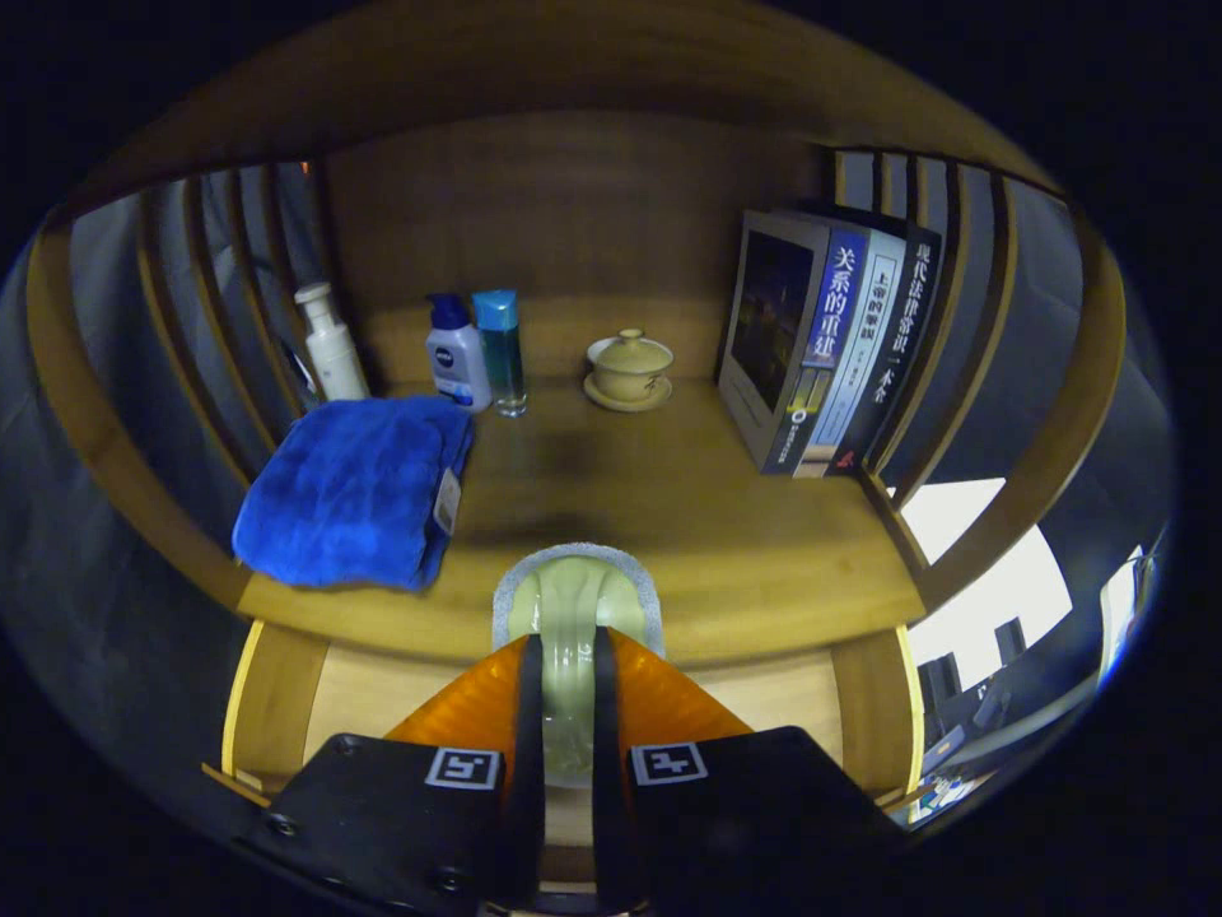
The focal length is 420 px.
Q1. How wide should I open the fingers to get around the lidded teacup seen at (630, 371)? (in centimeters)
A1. 7.5 centimeters

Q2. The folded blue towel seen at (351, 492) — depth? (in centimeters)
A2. 26.6 centimeters

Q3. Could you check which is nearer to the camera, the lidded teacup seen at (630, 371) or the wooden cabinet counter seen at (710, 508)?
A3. the wooden cabinet counter

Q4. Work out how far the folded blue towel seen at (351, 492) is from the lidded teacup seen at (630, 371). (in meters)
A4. 0.265 meters

